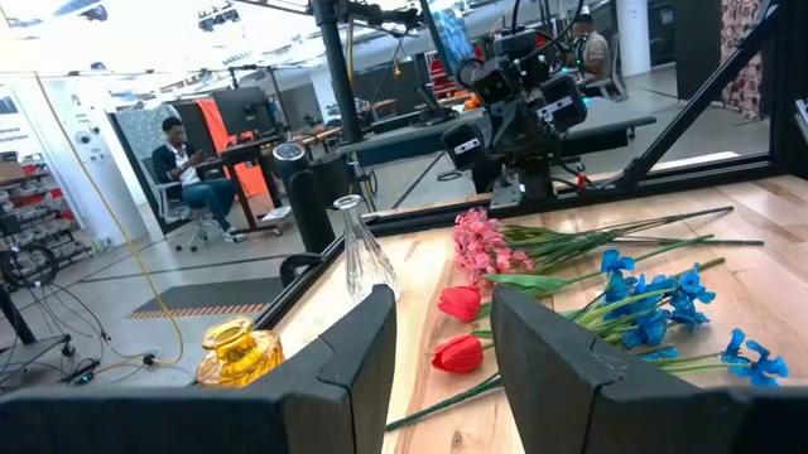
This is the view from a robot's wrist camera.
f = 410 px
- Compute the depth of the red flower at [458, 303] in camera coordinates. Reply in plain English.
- Maybe 44.1 centimetres.
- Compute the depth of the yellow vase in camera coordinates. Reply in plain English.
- Maybe 34.0 centimetres.
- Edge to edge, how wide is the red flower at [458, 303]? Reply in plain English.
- Probably around 4.5 centimetres.
